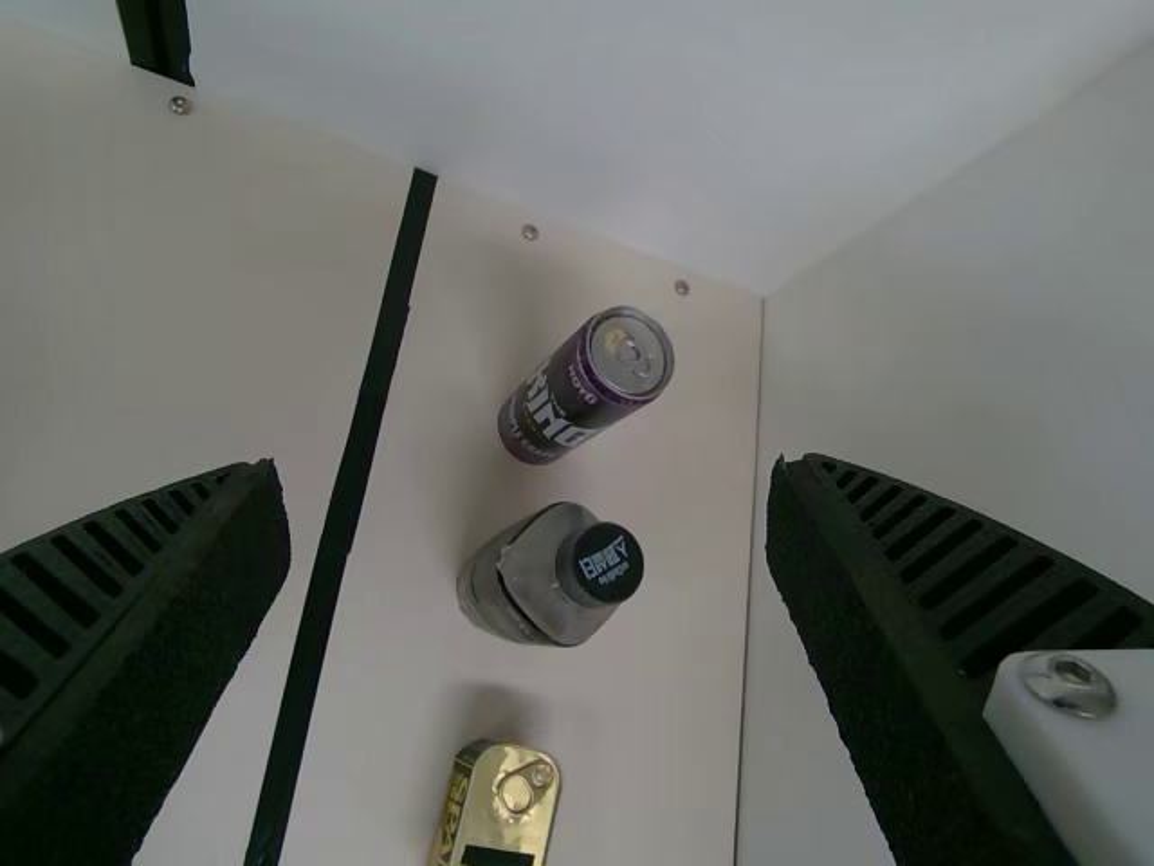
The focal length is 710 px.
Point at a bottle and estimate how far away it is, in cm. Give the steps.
Pixel: (554, 576)
Edge pixels: (505, 531), (600, 625)
Apparent size = √((600 − 505)² + (625 − 531)²) = 134 px
Real size ≈ 7.2 cm
Distance from the camera = focal length × real size / apparent size = 710 × 7.2 / 134 = 38.1 cm
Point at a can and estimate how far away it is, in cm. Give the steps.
Pixel: (610, 368)
Edge pixels: (553, 354), (614, 421)
Apparent size = √((614 − 553)² + (421 − 354)²) = 91 px
Real size ≈ 5.2 cm
Distance from the camera = focal length × real size / apparent size = 710 × 5.2 / 91 = 40.6 cm
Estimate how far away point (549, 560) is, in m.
0.352
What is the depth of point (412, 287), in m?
0.510
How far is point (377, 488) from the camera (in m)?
0.462
